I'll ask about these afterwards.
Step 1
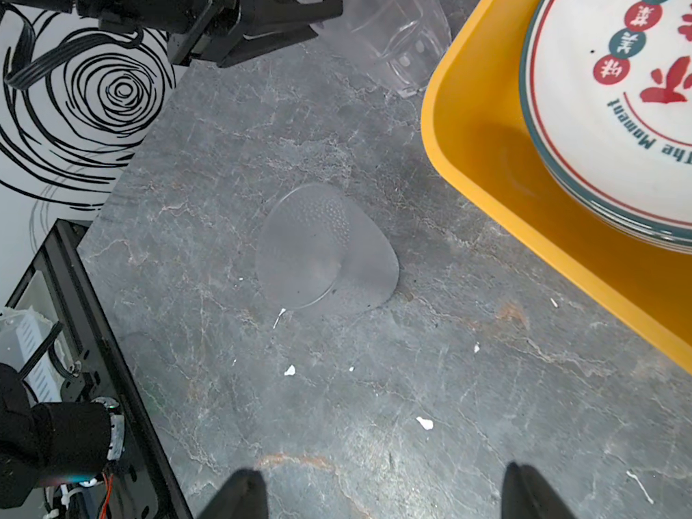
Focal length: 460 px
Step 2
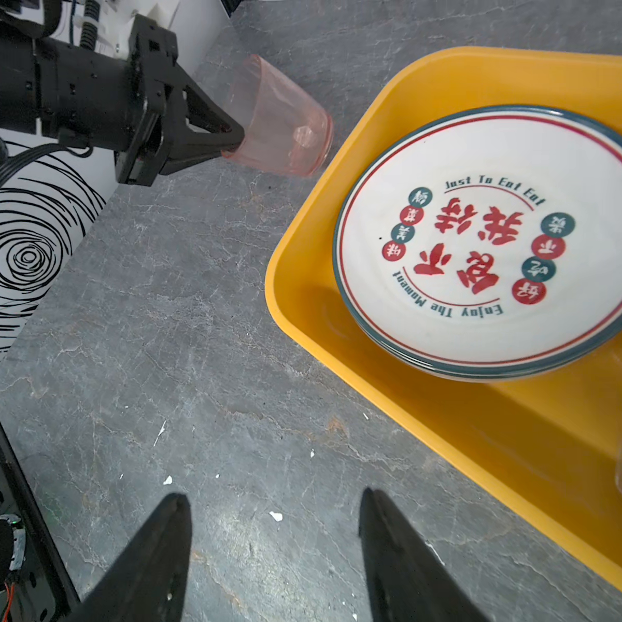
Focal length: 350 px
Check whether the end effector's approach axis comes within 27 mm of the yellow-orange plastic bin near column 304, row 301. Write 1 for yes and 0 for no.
0
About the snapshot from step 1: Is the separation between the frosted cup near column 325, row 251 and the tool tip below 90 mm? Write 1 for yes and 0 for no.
0
